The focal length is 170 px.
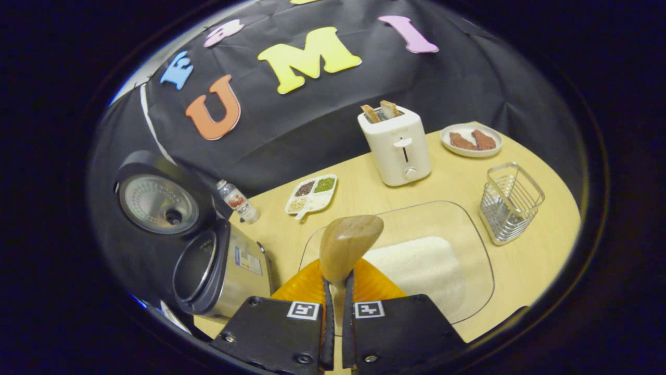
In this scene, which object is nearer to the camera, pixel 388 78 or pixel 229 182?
pixel 388 78

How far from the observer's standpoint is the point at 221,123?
21.94 inches

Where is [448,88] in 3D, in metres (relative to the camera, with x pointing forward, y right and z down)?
(0.446, 0.487, -0.499)

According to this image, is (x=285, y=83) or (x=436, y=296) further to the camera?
(x=285, y=83)

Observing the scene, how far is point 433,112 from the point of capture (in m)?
0.527

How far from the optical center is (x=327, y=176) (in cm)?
54.2

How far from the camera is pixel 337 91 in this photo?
0.519 meters

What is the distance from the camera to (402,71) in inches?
17.38

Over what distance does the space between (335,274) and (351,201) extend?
0.322 metres

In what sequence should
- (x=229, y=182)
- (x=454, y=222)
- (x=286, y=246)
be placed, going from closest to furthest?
(x=454, y=222) → (x=286, y=246) → (x=229, y=182)

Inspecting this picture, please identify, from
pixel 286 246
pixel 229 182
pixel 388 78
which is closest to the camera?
pixel 286 246

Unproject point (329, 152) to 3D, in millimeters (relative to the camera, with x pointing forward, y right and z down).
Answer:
(658, -18, -176)

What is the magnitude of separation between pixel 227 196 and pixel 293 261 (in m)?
0.314

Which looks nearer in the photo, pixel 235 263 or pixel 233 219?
pixel 235 263

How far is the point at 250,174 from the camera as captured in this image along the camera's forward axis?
2.310 feet

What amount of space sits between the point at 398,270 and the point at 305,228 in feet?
0.840

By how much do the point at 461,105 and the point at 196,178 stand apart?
96.0 centimetres

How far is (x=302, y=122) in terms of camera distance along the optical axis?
58.7cm

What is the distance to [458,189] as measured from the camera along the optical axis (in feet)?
0.937

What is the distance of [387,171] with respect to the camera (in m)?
0.359

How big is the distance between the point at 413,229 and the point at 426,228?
0.92 inches

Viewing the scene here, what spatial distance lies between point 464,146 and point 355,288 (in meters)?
0.485

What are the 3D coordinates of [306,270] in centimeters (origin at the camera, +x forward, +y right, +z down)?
(11.4, -2.1, 6.8)
